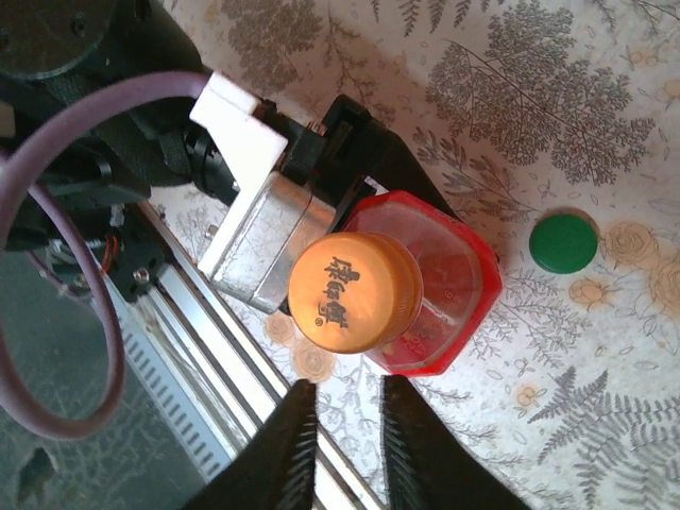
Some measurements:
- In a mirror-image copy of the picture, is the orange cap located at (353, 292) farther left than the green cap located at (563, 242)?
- No
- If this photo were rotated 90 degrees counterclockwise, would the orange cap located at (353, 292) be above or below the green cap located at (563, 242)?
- Below
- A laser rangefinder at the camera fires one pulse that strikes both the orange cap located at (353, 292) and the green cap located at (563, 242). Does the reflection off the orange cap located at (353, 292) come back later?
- No
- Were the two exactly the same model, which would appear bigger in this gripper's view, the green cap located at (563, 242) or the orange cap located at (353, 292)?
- The orange cap
